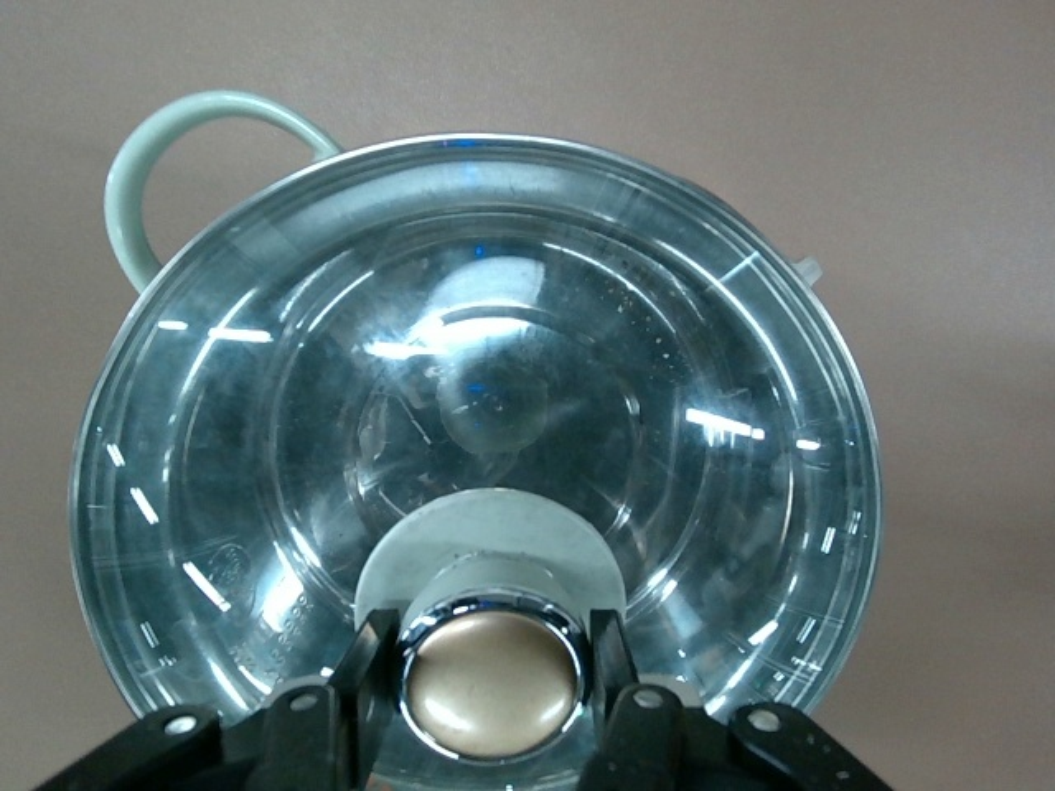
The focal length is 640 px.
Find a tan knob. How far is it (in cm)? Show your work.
Position in the image: (492, 679)
Endpoints: (406, 685), (577, 685)
Apparent span = 577 − 406 = 171 px
Real span ≈ 3.7 cm
Distance = focal length × real span / apparent span = 640 × 3.7 / 171 = 13.8 cm
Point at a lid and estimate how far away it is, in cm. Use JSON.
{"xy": [431, 320], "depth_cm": 20.8}
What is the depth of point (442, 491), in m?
0.21
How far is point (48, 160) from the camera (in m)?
0.28
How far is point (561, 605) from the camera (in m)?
0.14
